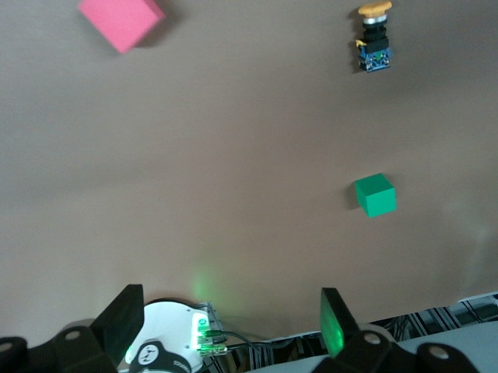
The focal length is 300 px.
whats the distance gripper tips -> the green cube 15.7 inches
